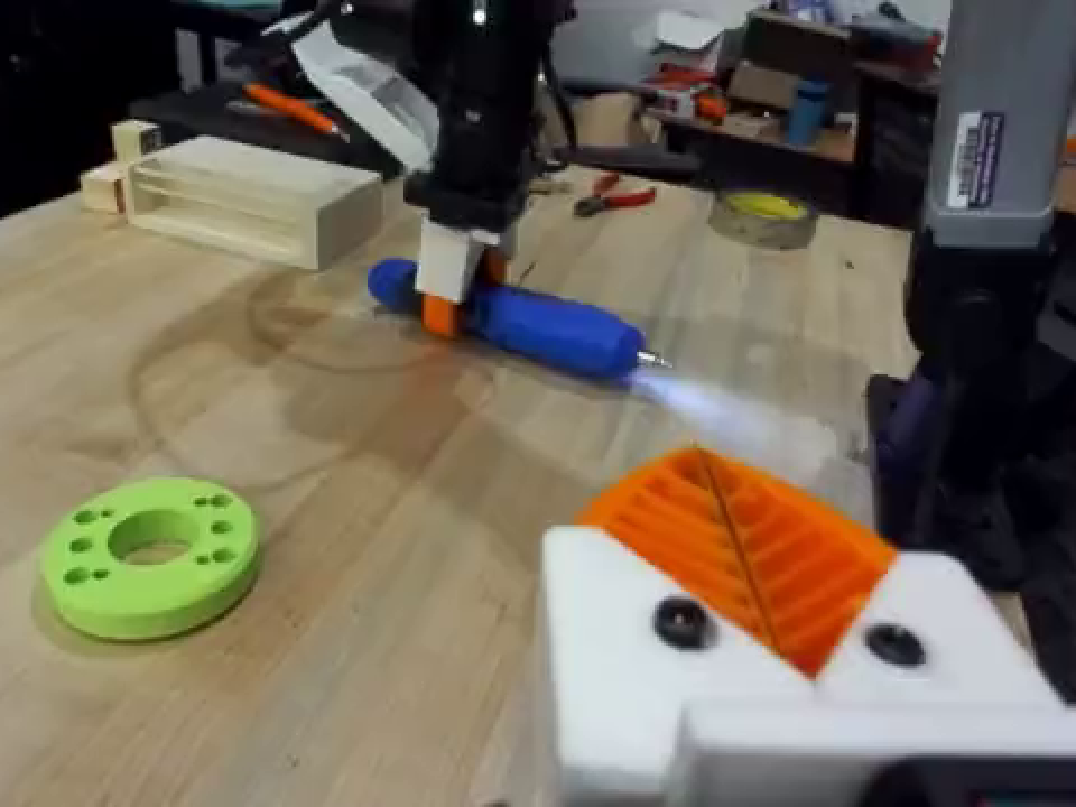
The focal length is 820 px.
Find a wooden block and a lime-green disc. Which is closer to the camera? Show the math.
Wooden block: at (274, 205), depth ≈ 65.7 cm
Lime-green disc: at (149, 552), depth ≈ 37.4 cm
Comparison: 37.4 < 65.7
Closer to the camera: lime-green disc
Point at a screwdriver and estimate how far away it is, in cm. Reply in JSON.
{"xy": [568, 335], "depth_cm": 54.2}
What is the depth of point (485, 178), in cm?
48.7
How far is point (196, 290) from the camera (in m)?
0.610
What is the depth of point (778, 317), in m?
0.669
